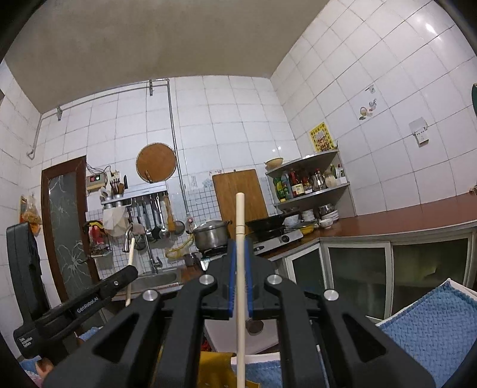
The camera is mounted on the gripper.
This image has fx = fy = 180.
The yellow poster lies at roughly 166.8 cm from the camera.
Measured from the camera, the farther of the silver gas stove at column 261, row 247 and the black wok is the black wok.
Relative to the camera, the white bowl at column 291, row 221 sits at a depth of 156.3 cm.
